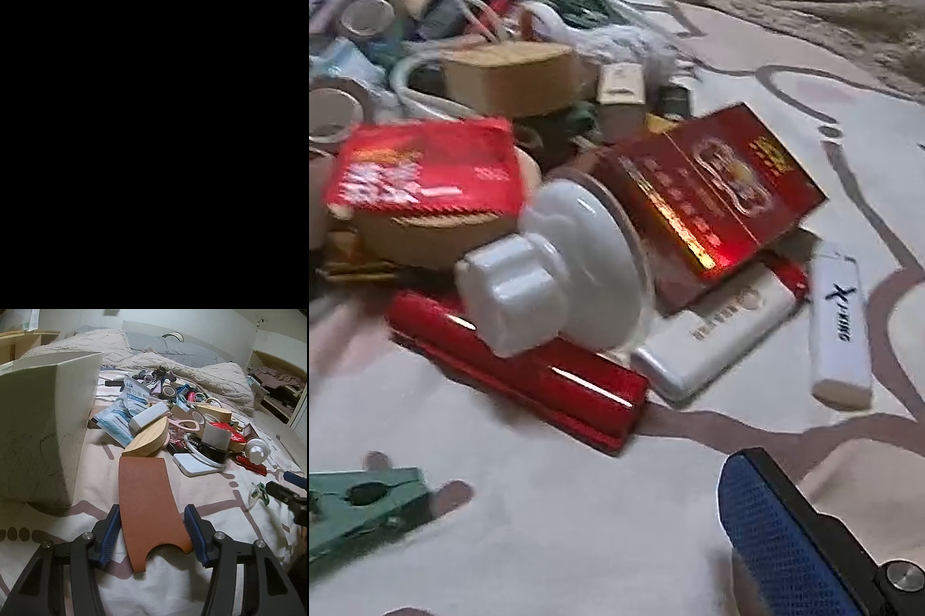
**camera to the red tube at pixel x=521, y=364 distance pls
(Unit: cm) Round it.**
The camera is 16 cm from the red tube at pixel x=521, y=364.

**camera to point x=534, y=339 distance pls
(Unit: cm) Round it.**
The camera is 15 cm from point x=534, y=339.

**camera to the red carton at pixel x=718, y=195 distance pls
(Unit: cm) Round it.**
The camera is 20 cm from the red carton at pixel x=718, y=195.

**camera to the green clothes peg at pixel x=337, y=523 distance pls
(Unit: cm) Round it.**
The camera is 11 cm from the green clothes peg at pixel x=337, y=523.

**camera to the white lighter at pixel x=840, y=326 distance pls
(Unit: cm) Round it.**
The camera is 19 cm from the white lighter at pixel x=840, y=326.

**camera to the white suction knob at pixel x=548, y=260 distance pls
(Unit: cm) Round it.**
The camera is 15 cm from the white suction knob at pixel x=548, y=260.

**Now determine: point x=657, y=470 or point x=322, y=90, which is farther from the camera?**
Farther: point x=322, y=90

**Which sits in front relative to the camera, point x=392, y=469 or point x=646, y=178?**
Point x=392, y=469 is closer.

